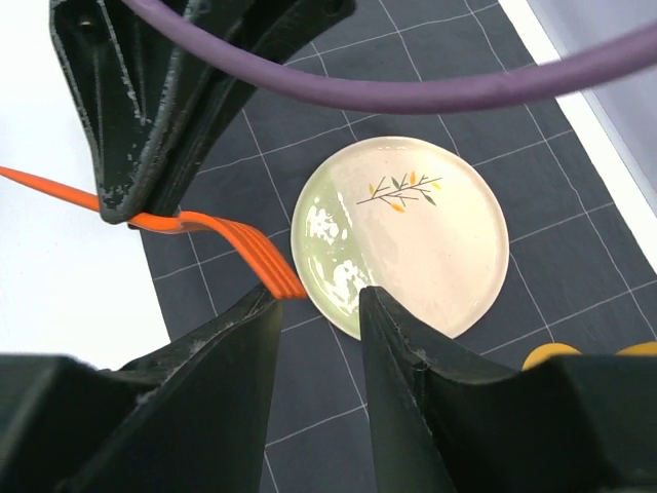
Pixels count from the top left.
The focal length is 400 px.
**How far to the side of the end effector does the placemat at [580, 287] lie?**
Approximately 254 mm right.

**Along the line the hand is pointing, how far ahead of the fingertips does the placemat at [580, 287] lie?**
Around 141 mm to go.

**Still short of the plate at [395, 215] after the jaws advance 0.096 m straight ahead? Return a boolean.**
true

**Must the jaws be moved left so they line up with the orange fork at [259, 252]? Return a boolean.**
true

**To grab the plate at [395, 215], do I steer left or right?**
Easy: right.

